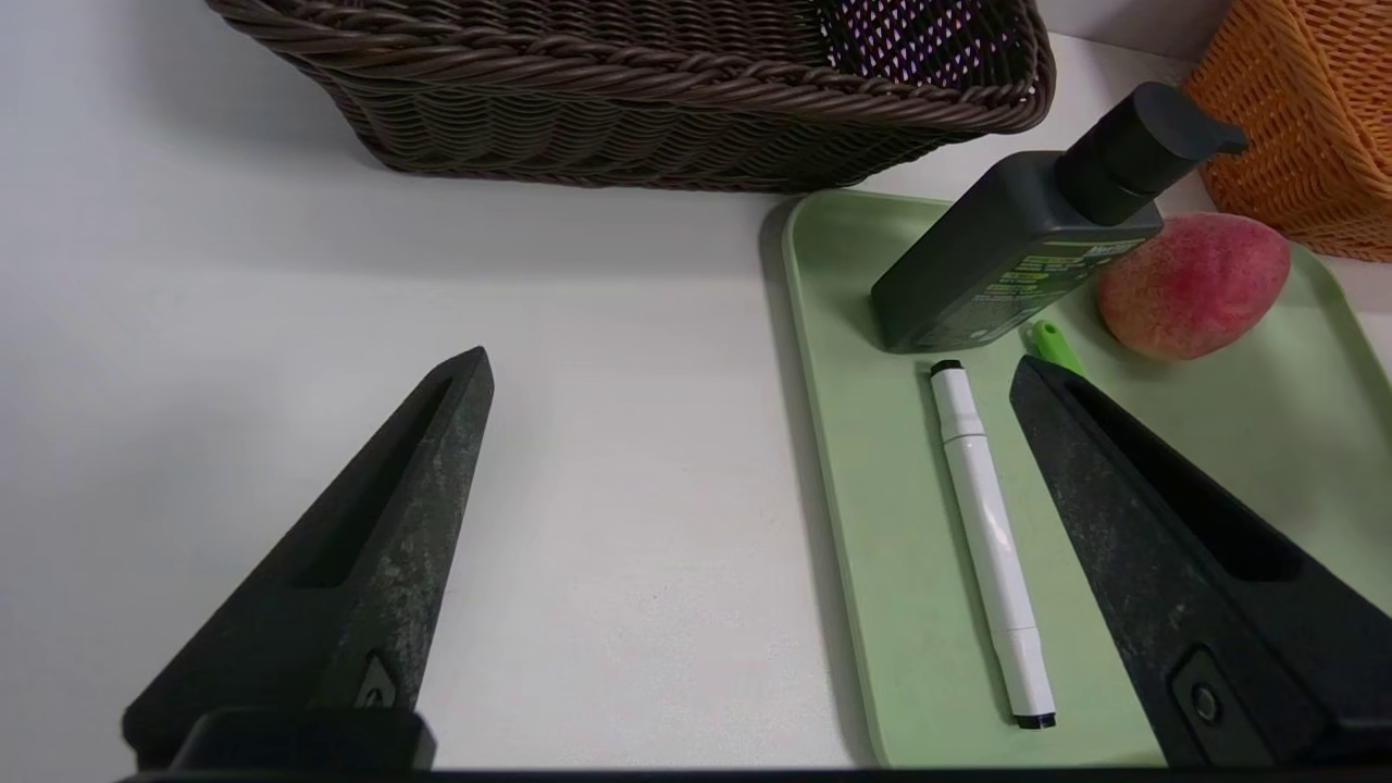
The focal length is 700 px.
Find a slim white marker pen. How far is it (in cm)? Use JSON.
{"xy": [964, 433], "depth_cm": 30.4}
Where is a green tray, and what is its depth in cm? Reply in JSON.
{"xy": [1268, 409], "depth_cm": 39.1}
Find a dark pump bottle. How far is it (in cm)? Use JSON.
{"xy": [1056, 213], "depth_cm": 23.9}
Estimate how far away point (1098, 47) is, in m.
0.484
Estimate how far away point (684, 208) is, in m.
0.325
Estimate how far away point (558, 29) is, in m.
0.331
